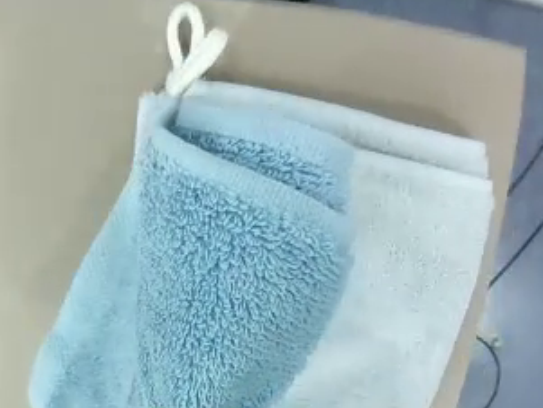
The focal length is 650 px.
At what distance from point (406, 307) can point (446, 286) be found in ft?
0.075

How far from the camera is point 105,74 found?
1.080ft

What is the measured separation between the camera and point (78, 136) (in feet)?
1.097

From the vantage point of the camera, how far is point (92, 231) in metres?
0.342

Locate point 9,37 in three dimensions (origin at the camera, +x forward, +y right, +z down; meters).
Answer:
(0.327, -0.137, -0.094)

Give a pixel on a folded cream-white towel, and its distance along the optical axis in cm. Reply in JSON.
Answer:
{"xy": [401, 304], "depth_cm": 31.6}

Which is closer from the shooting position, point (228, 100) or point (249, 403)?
point (249, 403)

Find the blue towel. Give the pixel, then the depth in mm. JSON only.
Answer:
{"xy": [202, 304], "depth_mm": 131}

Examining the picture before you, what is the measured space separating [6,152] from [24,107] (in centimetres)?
2.7

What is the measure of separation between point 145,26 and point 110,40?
0.064 ft

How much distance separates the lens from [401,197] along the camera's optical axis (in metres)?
0.316

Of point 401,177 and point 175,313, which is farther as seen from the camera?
point 401,177

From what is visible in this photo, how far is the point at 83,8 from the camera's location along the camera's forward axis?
32.4 cm

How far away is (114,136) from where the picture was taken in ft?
1.094

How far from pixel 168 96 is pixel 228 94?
0.098 feet

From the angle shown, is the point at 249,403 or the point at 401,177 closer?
the point at 249,403

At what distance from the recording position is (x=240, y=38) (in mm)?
326

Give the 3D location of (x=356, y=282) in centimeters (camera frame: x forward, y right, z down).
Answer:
(31.5, 4.1, 3.7)

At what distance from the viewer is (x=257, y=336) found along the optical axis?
132mm
